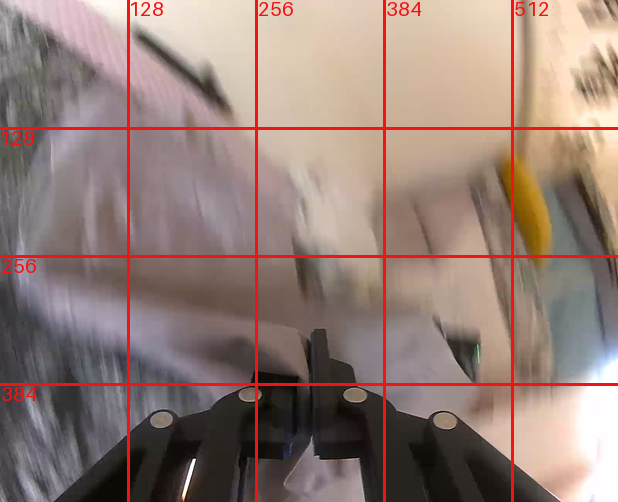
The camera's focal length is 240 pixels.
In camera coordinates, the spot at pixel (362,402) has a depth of 2.9 inches.
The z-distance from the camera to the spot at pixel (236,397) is 2.9 inches.
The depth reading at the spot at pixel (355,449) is 2.4 inches.
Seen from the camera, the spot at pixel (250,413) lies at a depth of 2.7 inches.
